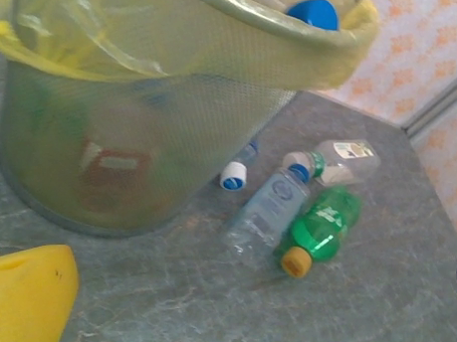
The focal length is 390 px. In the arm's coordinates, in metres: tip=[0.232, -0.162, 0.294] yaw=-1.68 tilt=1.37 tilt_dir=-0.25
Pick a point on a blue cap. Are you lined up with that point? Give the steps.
Blue cap: pixel (317, 11)
Spot straight below the gripper: below the picture
Offset right in the picture ≈ 0.032 m
Offset up in the picture ≈ 0.172 m
Picture right, in the arm's axes = (cos(yaw), sin(yaw)) = (cos(-1.68), sin(-1.68)) = (-0.109, -0.994)
Picture up, in the arm's axes = (-sin(yaw), cos(yaw)) = (0.994, -0.109)
Move = offset right · picture right + offset up · picture up = 0.032 · (-0.109, -0.994) + 0.172 · (0.994, -0.109) = (0.167, -0.051) m
Target = tip + move = (0.232, -0.162) + (0.167, -0.051) = (0.399, -0.213) m
Distance to move = √(0.167² + (-0.051)²) = 0.175 m
Lined up (within 0.02 m)? 0.175 ≥ 0.02, so no
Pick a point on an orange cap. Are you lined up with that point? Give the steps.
Orange cap: pixel (297, 261)
Spot straight below the gripper: below the picture
Offset right in the picture ≈ 0.200 m
Offset up in the picture ≈ 0.179 m
Picture right, in the arm's axes = (cos(yaw), sin(yaw)) = (cos(-1.68), sin(-1.68)) = (-0.109, -0.994)
Picture up, in the arm's axes = (-sin(yaw), cos(yaw)) = (0.994, -0.109)
Move = offset right · picture right + offset up · picture up = 0.200 · (-0.109, -0.994) + 0.179 · (0.994, -0.109) = (0.156, -0.218) m
Target = tip + move = (0.232, -0.162) + (0.156, -0.218) = (0.388, -0.380) m
Distance to move = √(0.156² + (-0.218)²) = 0.268 m
Lined up (within 0.02 m)? 0.268 ≥ 0.02, so no
